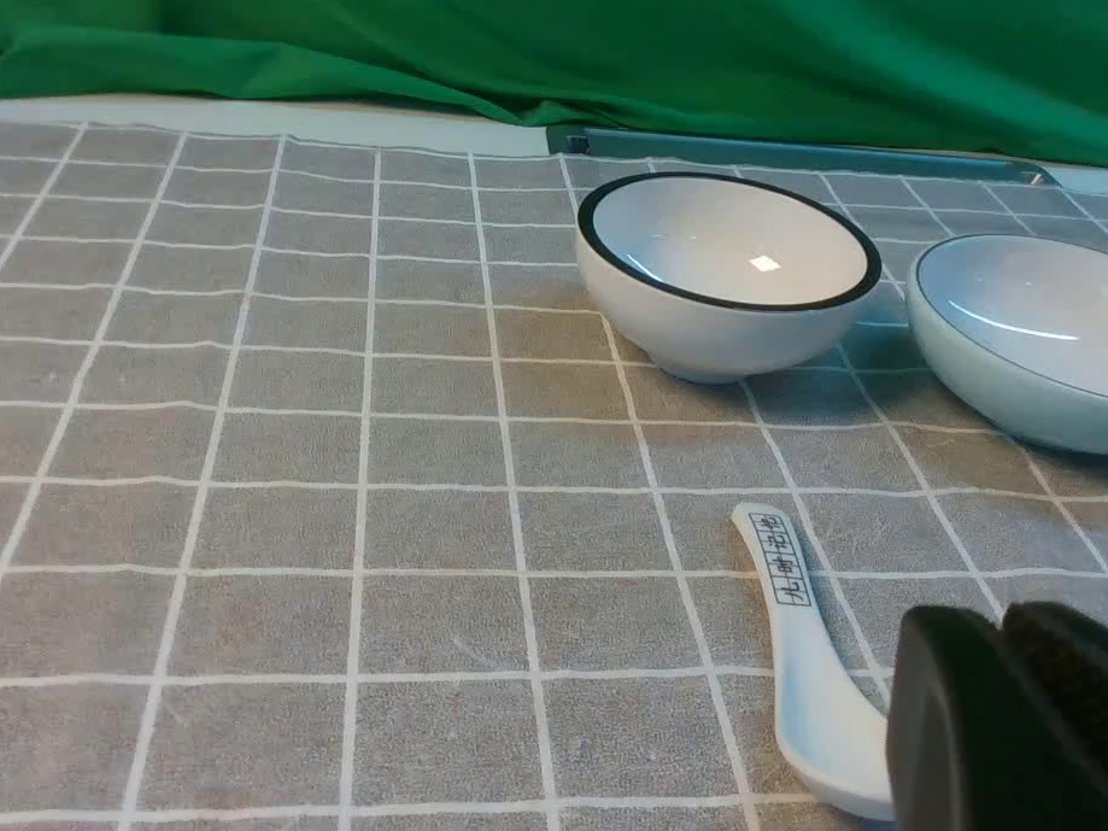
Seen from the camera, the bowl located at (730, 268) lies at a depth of 44.7 cm.
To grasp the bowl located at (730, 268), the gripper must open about 10.7 cm.
